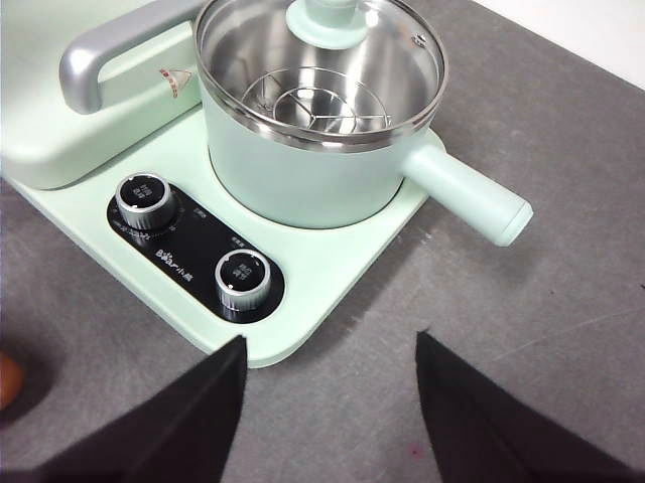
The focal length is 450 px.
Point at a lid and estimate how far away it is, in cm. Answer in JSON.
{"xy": [323, 75], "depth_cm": 34.6}
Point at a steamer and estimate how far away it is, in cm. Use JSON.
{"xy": [313, 171], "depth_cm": 26.5}
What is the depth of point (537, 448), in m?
0.071
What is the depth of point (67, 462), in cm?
6.8
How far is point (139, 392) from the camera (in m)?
0.298
